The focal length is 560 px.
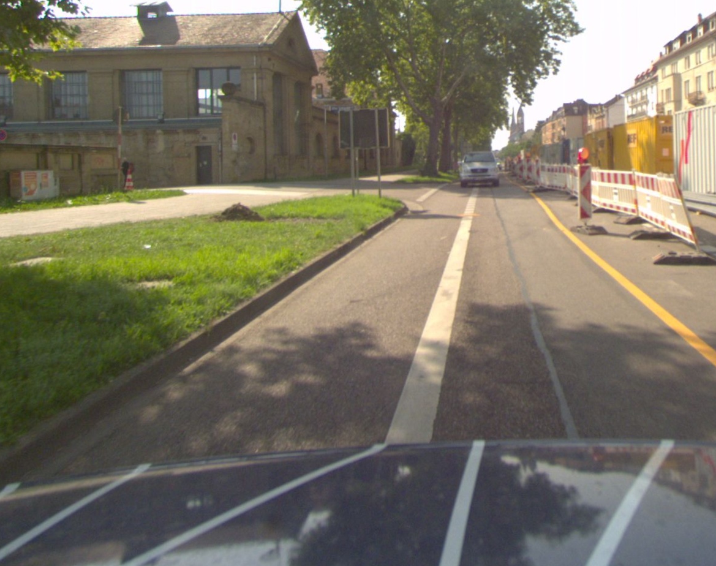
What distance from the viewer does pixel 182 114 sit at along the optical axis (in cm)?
3463

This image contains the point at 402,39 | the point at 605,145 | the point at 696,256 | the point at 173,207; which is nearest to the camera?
the point at 696,256

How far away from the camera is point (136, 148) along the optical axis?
31.2m

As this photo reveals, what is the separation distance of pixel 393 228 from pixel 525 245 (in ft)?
13.6

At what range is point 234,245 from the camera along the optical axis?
33.9ft

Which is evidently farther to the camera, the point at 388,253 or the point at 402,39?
the point at 402,39

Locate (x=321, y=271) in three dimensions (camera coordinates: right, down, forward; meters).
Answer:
(-0.44, -0.19, 8.31)

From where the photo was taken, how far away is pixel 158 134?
3072 centimetres

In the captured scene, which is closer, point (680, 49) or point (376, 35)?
point (376, 35)

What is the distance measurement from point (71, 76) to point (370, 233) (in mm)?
31510

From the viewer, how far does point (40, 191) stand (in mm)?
17641

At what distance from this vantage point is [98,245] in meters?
10.7

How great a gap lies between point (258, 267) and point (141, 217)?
299 inches

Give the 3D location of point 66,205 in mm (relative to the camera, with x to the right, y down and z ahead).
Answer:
(-7632, -2283, 17079)

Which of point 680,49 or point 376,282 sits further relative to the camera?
point 680,49

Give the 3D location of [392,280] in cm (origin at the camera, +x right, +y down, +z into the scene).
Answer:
(52, -5, 789)

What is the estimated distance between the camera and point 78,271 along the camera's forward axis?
27.6ft

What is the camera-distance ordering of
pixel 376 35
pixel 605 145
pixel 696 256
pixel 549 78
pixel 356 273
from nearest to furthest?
pixel 696 256 < pixel 356 273 < pixel 605 145 < pixel 376 35 < pixel 549 78

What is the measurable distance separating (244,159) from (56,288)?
82.0 feet

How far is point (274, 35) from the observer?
33.6 meters

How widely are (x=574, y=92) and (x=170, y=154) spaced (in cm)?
2558

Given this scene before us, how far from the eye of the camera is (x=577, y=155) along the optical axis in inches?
1266

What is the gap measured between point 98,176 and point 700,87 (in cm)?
6696
